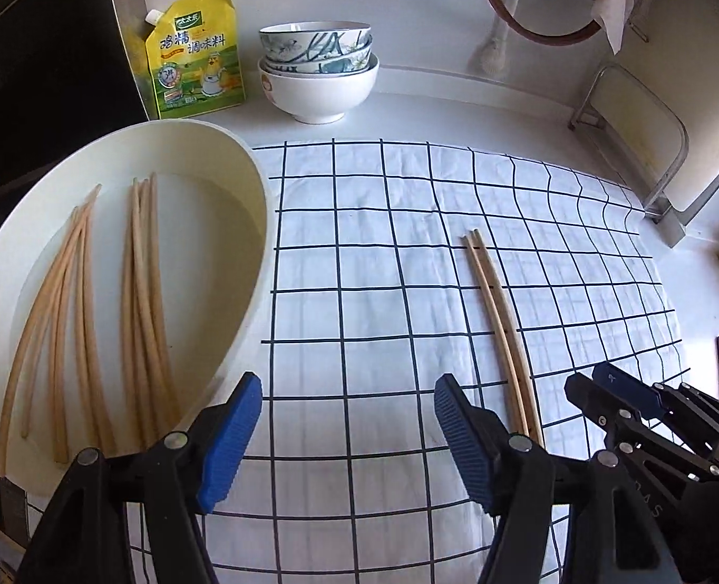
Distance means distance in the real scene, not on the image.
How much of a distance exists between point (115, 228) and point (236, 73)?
0.258 metres

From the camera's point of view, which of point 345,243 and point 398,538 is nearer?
point 398,538

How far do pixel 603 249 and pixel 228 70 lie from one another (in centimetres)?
50.3

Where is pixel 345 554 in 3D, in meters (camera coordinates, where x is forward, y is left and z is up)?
(0.146, 0.007, -0.157)

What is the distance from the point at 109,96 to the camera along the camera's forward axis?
0.831 feet

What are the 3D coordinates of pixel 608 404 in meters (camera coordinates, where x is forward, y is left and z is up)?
(0.121, -0.128, -0.057)

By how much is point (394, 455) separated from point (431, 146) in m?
0.276

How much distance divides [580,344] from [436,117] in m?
0.323

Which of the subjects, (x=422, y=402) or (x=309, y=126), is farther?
(x=309, y=126)

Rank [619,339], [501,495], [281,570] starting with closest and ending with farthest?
[501,495] < [281,570] < [619,339]

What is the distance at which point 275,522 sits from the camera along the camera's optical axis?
0.153 metres

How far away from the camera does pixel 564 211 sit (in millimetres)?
305

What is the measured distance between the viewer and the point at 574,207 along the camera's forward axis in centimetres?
30.8

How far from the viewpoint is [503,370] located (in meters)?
0.214

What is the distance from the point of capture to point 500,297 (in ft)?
0.786

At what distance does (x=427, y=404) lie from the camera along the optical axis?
0.198 metres

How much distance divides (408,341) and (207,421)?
15.7 centimetres

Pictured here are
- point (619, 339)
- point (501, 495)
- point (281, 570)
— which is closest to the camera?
point (501, 495)

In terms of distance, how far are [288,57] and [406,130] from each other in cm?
16.7

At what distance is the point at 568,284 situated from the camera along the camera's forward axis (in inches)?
10.17

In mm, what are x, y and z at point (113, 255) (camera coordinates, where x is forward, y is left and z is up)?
(205, 199, 30)

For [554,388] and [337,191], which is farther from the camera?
[337,191]

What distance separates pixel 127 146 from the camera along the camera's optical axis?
0.215 meters
